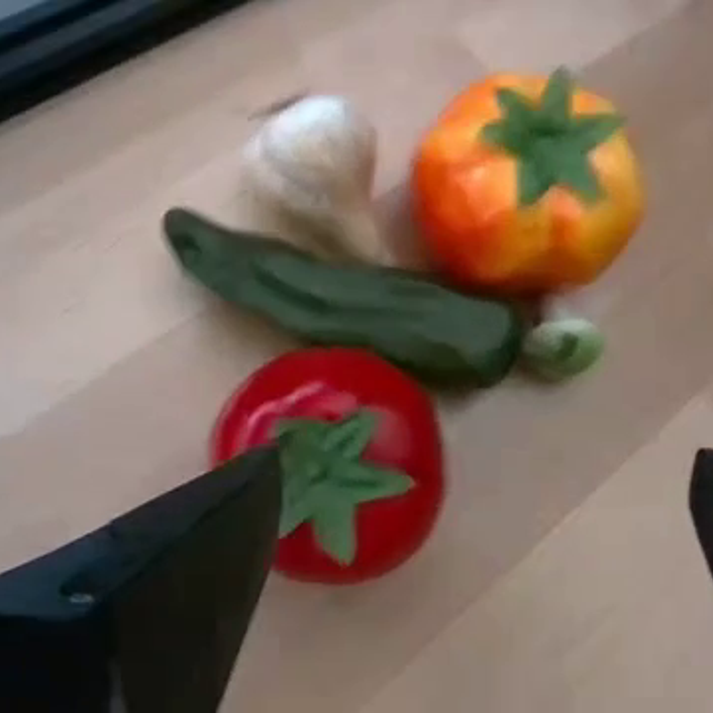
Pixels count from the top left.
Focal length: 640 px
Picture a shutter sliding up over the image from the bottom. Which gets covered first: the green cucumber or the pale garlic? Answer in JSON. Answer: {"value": "the green cucumber"}
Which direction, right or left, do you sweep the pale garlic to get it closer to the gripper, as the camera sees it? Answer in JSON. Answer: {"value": "right"}
